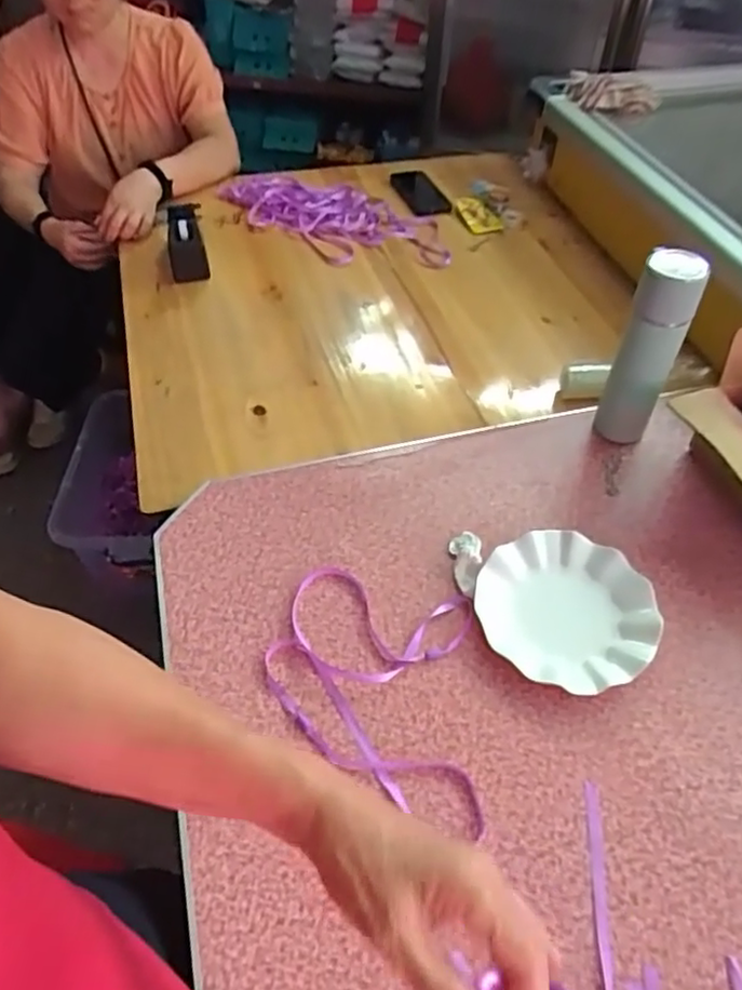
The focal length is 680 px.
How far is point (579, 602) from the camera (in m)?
0.70
